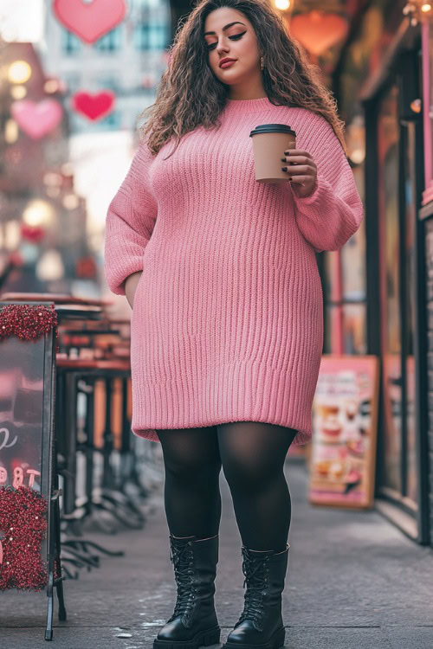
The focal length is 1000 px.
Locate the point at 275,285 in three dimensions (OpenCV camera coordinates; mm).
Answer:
(174, -113, 2934)

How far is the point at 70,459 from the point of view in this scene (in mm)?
5164

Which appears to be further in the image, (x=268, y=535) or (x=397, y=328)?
(x=397, y=328)

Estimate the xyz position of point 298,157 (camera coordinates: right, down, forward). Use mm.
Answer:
(223, -454, 2715)

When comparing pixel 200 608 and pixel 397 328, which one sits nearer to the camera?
pixel 200 608

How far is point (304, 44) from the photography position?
725 centimetres

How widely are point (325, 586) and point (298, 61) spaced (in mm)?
2131

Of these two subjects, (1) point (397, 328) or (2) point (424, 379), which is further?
(1) point (397, 328)

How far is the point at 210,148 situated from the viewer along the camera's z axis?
302cm

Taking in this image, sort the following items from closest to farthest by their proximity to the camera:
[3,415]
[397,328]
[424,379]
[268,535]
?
[268,535] < [3,415] < [424,379] < [397,328]

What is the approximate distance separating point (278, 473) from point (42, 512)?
0.91m

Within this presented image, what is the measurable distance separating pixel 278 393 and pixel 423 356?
2368mm

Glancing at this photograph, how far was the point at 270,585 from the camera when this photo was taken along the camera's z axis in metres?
2.91

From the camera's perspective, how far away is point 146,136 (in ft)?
10.8

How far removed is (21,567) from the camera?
131 inches

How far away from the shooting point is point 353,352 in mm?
7773

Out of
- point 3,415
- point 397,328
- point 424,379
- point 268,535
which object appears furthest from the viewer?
point 397,328

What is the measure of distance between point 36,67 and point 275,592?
36.8m

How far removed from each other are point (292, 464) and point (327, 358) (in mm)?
2715

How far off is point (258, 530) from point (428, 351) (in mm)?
2389

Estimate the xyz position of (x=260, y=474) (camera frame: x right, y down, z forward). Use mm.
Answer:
(125, 431, 2861)

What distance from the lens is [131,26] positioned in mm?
12805

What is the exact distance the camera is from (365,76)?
22.5 feet
